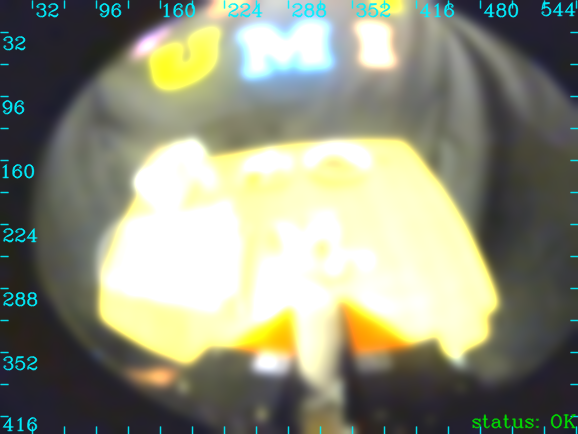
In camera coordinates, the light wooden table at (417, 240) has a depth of 14.0 inches.
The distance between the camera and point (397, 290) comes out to 11.5 inches.
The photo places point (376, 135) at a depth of 31.6 inches.
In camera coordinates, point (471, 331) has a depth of 7.0 inches.
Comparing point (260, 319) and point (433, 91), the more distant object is point (433, 91).
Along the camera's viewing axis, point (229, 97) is 24.7 inches out.
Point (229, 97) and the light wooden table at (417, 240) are 33.7 inches apart.
